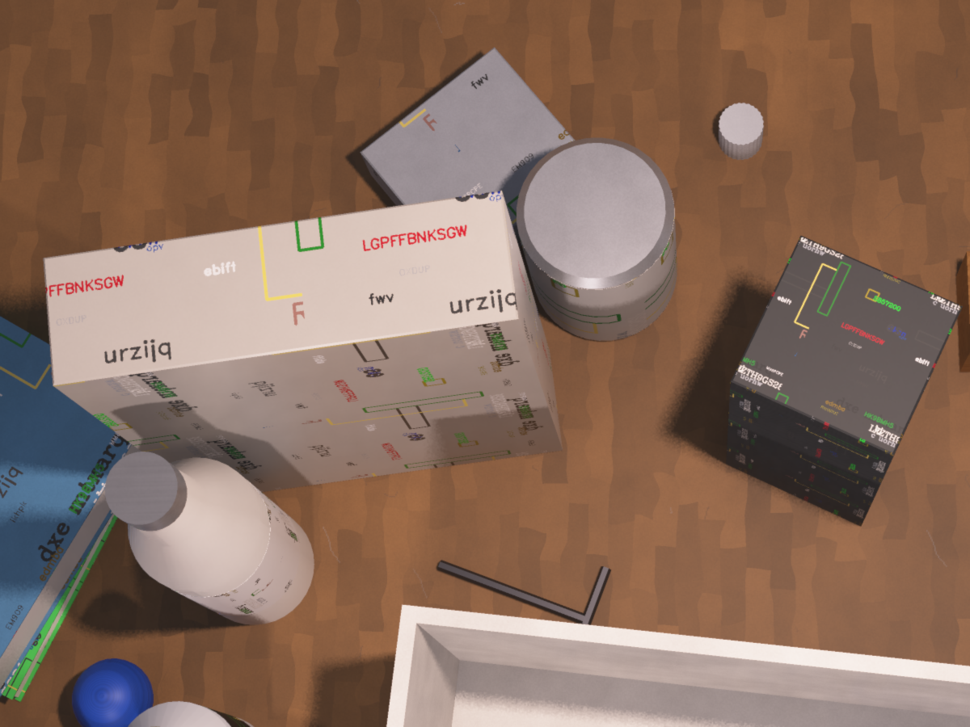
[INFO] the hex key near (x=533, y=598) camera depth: 42.4 in
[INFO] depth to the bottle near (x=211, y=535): 36.7 in
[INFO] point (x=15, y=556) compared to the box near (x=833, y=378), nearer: the box near (x=833, y=378)
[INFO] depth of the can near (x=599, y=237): 39.6 in
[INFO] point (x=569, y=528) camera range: 42.8 in
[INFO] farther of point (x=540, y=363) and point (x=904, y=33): point (x=904, y=33)
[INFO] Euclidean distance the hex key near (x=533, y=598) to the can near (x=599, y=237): 7.5 in
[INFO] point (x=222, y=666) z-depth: 42.9 in
